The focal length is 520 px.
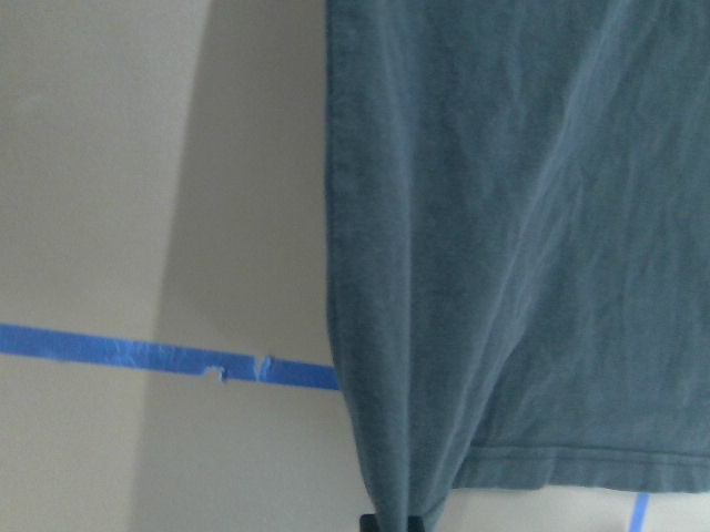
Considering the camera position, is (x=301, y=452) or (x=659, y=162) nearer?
(x=301, y=452)

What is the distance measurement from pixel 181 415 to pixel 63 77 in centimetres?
12.3

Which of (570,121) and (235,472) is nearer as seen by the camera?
(235,472)

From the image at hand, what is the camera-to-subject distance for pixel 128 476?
0.614 ft

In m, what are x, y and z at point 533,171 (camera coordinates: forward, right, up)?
(0.223, 0.077, 0.042)

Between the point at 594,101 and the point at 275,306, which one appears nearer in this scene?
the point at 275,306

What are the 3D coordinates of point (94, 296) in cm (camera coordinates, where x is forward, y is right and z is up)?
(17.6, -8.9, -0.9)

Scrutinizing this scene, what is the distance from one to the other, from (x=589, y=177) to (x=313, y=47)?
146 mm

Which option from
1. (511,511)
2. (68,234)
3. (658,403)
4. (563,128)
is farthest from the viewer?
(658,403)

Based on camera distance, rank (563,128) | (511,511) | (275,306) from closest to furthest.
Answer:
(275,306)
(563,128)
(511,511)

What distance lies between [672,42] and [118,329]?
0.29 metres

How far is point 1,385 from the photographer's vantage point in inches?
6.64

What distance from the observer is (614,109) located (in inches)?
9.86

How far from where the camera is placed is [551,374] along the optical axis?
249mm

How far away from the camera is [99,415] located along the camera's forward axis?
0.18 m

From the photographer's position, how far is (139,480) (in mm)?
189

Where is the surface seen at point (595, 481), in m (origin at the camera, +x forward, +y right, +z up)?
(0.272, 0.126, -0.112)

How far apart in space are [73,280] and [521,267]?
17.9 centimetres

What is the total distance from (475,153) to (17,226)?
0.17 metres

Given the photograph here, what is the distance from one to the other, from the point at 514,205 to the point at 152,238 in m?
0.14

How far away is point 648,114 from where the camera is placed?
0.845 feet

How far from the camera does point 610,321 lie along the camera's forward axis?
0.860ft

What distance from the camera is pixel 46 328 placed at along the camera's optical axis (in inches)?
6.77
